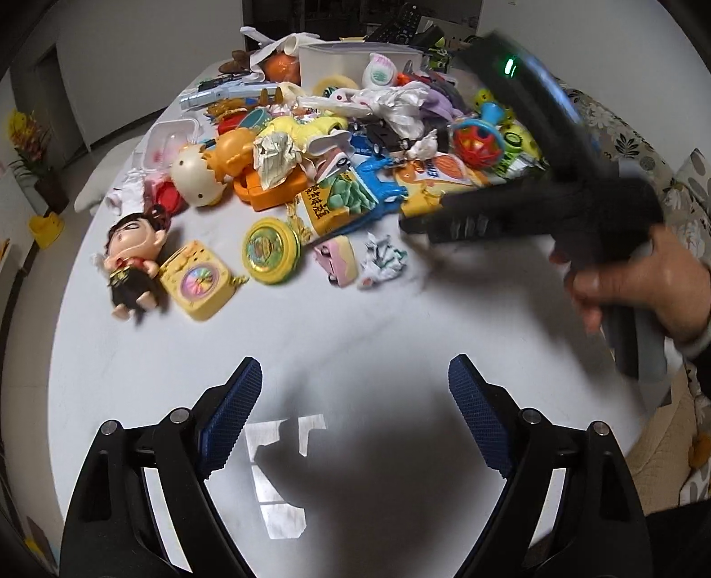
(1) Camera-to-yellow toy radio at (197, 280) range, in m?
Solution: 0.18 m
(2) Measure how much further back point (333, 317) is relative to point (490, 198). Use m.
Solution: 0.08 m
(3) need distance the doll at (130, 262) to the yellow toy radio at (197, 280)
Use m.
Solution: 0.06 m
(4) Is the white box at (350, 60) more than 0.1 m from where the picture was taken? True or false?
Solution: True
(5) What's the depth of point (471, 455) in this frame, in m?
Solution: 0.14 m
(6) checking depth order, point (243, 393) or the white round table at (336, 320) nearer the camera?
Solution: Point (243, 393)
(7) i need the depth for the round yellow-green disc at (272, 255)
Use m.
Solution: 0.19 m
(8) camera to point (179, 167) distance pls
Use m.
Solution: 0.20 m
